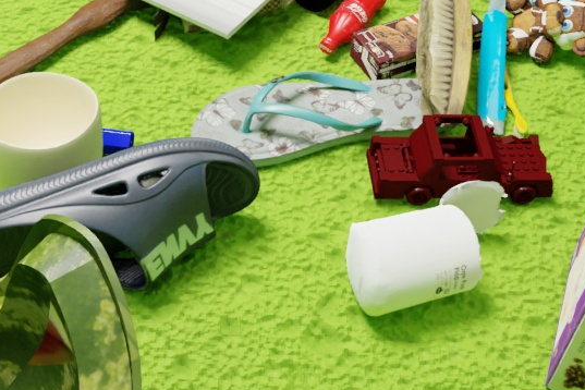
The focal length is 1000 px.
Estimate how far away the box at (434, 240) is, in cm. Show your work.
Opposite edges: (347, 272), (503, 215)
Physical size: about 14.0 cm
Apparent size = sqrt((503 - 347)^2 + (272 - 215)^2) = 166 px
Depth = focal length * physical size / apparent size = 1000 * 14.0 / 166 = 84.3 cm
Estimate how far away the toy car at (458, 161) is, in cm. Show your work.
Opposite edges: (367, 159), (546, 159)
Physical size: about 16.6 cm
Apparent size = 546 - 367 = 179 px
Depth = focal length * physical size / apparent size = 1000 * 16.6 / 179 = 92.7 cm
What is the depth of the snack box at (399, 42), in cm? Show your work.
Opposite edges: (353, 60), (479, 18)
Physical size: about 14.1 cm
Apparent size = sqrt((479 - 353)^2 + (60 - 18)^2) = 133 px
Depth = focal length * physical size / apparent size = 1000 * 14.1 / 133 = 106.0 cm
